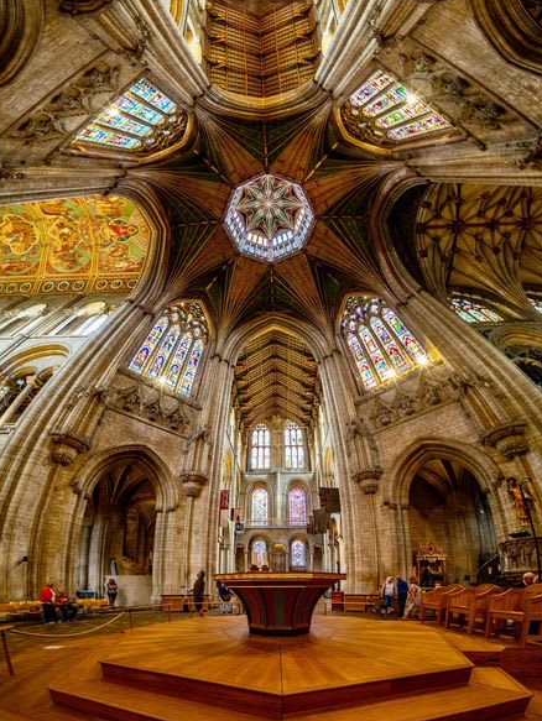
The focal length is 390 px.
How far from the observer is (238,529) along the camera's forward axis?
29218 millimetres

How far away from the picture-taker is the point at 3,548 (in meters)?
10.9

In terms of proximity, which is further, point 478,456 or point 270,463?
point 270,463

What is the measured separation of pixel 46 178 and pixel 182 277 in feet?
28.4

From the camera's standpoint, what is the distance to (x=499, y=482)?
1332cm

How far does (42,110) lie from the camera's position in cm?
934

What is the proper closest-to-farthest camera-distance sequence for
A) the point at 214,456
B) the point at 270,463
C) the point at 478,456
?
the point at 478,456 < the point at 214,456 < the point at 270,463

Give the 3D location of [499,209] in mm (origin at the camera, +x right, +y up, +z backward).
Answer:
(10807, 7160, -19142)

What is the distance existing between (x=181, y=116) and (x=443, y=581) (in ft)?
68.9

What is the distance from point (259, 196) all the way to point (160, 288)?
7688mm

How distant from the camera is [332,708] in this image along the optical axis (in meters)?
2.43

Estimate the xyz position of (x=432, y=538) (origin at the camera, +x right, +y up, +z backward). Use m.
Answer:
(7.86, -8.73, -19.41)

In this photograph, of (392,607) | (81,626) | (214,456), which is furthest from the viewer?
(214,456)

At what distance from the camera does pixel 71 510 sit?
13063mm

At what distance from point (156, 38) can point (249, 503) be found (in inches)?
1192

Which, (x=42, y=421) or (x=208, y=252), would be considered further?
(x=208, y=252)

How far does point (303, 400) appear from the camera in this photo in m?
32.6

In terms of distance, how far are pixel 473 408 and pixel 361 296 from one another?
8583mm

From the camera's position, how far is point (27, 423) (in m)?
12.7

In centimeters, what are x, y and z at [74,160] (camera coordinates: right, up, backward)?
(-600, 611, -1179)

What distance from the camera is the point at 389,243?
737 inches

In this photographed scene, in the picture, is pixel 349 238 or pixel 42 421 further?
pixel 349 238

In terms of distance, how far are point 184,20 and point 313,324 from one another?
13980mm
